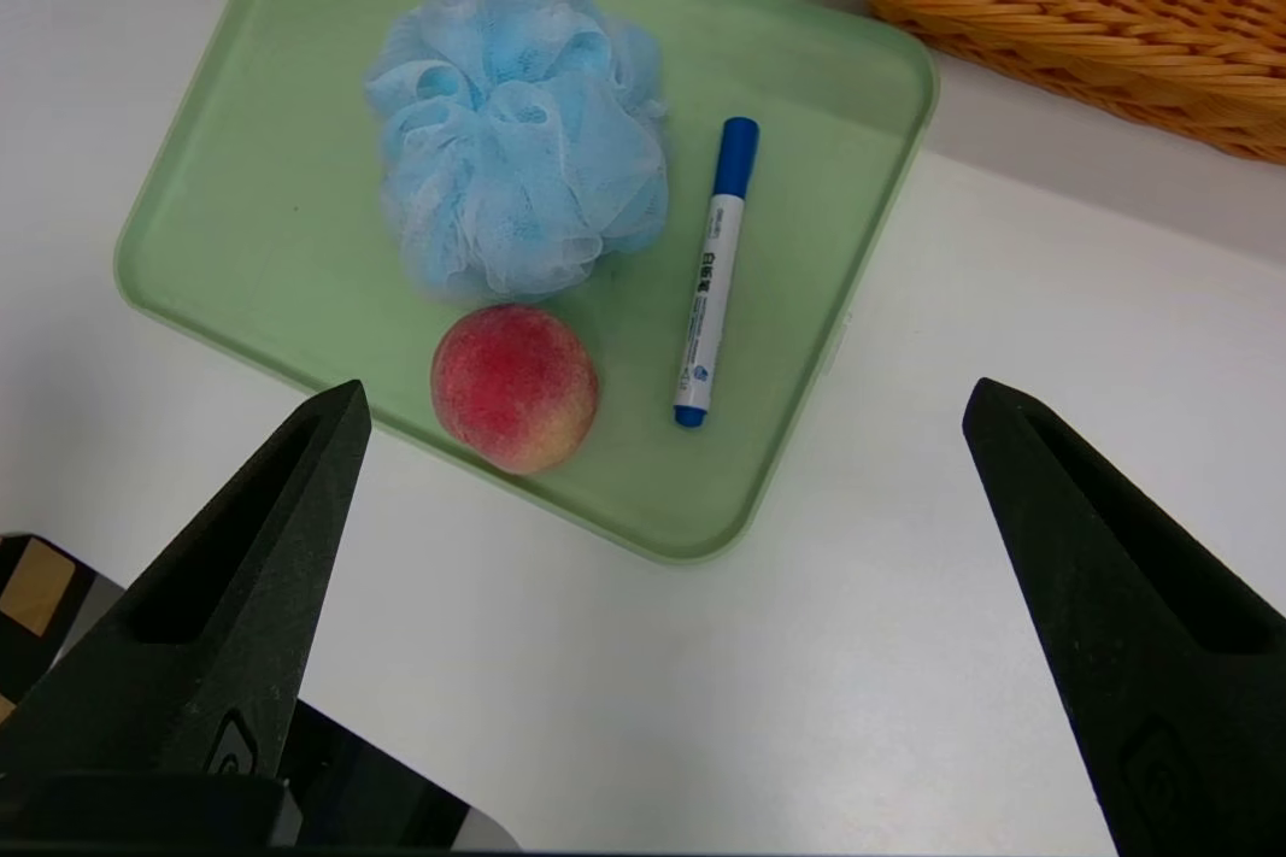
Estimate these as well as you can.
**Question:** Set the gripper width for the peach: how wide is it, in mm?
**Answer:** 73mm

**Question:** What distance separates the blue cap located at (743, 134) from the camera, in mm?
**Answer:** 363mm

